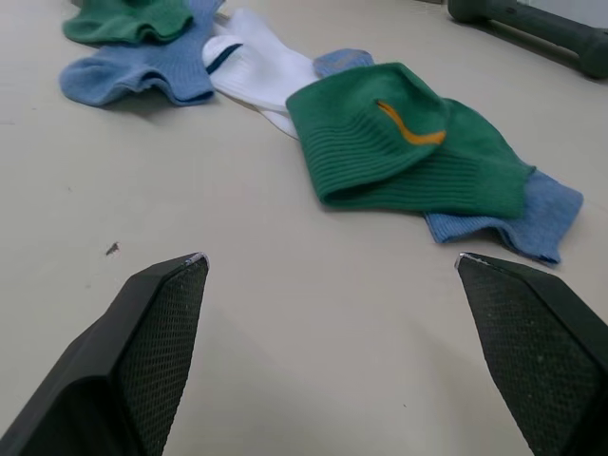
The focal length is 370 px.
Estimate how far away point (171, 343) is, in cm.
7.6
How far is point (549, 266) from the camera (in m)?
0.185
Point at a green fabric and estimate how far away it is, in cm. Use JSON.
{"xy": [364, 166], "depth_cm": 18.9}
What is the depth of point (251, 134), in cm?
22.2
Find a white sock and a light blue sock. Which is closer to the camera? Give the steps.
White sock: pixel (260, 75), depth ≈ 25.6 cm
Light blue sock: pixel (334, 62), depth ≈ 28.5 cm
Comparison: 25.6 < 28.5
Closer: white sock
